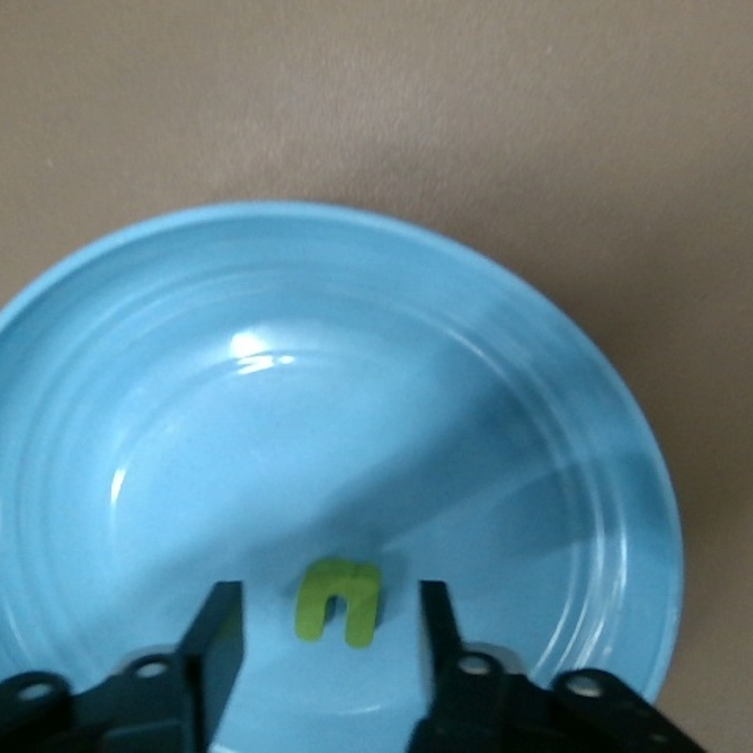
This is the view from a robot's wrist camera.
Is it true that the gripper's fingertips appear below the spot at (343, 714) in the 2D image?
No.

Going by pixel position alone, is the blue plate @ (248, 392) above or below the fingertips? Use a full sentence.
The blue plate @ (248, 392) appears above the fingertips in the frame.

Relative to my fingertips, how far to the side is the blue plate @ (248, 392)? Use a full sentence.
Lining my fingers up with the blue plate @ (248, 392) takes a sideways move of 2.1cm to the left.

